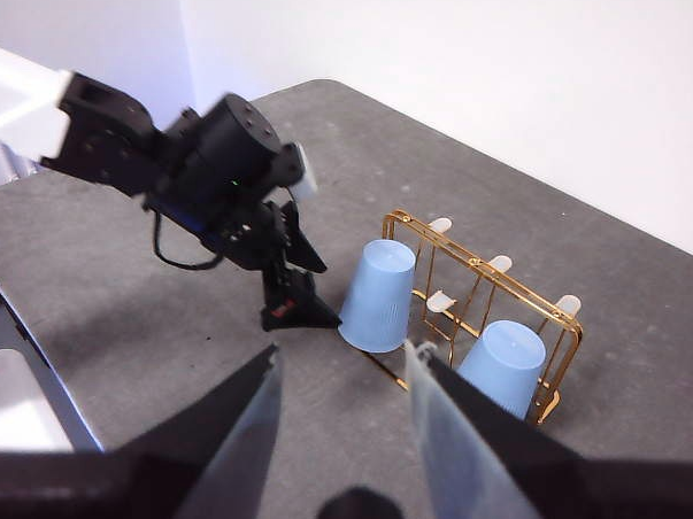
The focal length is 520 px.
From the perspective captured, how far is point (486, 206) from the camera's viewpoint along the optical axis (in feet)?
2.772

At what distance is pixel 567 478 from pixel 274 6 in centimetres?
126.6

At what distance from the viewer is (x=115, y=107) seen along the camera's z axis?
0.386 metres

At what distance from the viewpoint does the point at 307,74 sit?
3.956ft

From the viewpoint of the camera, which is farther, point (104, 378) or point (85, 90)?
point (104, 378)

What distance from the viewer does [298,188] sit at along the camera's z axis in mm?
444

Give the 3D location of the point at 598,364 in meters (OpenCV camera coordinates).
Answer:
(0.303, 0.127, 0.623)

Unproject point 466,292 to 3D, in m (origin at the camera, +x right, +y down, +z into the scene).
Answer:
(0.162, 0.045, 0.702)

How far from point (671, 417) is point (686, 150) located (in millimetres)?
380

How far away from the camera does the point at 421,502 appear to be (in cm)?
50.0

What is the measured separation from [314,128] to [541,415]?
676mm

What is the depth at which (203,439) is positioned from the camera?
3.28 inches

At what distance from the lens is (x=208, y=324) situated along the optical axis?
642mm

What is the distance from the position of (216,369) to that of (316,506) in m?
0.191

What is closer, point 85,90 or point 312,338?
point 85,90

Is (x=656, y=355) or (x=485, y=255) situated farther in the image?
(x=485, y=255)

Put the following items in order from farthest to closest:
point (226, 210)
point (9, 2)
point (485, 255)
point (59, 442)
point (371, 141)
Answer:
point (9, 2) > point (371, 141) > point (485, 255) > point (59, 442) > point (226, 210)

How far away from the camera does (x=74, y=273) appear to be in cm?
69.1

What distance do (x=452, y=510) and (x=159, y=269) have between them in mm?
666

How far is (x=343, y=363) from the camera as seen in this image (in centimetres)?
61.1

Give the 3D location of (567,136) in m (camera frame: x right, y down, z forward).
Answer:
(0.359, -0.201, 0.841)

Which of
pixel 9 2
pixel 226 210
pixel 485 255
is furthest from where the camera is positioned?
pixel 9 2

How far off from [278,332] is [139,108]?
1.048ft
